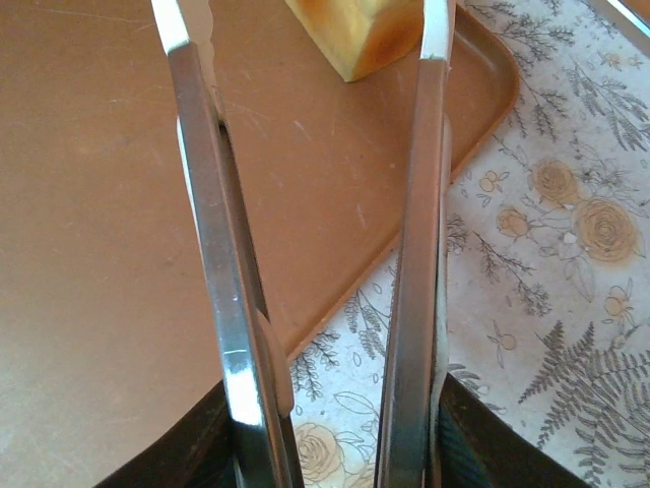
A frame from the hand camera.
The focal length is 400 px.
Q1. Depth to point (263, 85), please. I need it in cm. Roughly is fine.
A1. Approximately 22 cm

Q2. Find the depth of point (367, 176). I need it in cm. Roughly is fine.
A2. Approximately 21 cm

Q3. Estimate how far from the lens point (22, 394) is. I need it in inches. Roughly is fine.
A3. Approximately 7 in

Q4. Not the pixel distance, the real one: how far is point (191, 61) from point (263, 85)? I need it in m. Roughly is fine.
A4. Approximately 0.13 m

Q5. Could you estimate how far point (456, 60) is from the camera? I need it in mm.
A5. Approximately 233 mm

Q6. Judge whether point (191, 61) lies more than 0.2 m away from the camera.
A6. No

